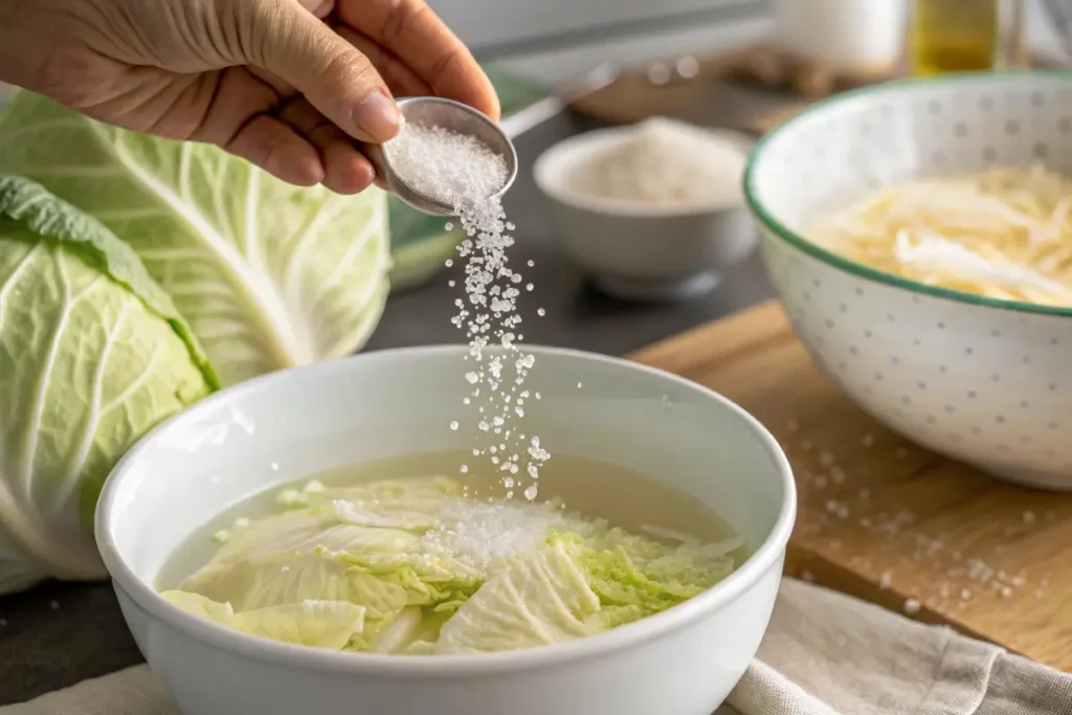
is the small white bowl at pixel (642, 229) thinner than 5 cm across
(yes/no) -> no
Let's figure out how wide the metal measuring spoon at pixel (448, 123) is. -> Edge to edge, the metal measuring spoon at pixel (448, 123) spans 4.0 cm.
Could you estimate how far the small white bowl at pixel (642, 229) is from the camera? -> From the lens, the small white bowl at pixel (642, 229) is about 77.3 cm away.
